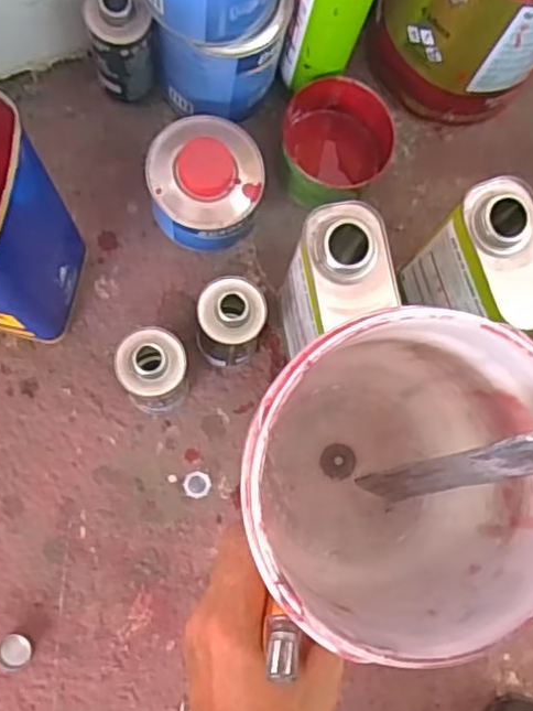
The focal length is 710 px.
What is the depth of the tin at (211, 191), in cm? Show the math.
Edge pixels: (205, 115), (205, 250)
Real span ~ 12.1 cm
Span in pixels = 250 - 115 = 135 px
Distance from the camera = focal length * real span / span in pixels = 710 * 12.1 / 135 = 63.6 cm
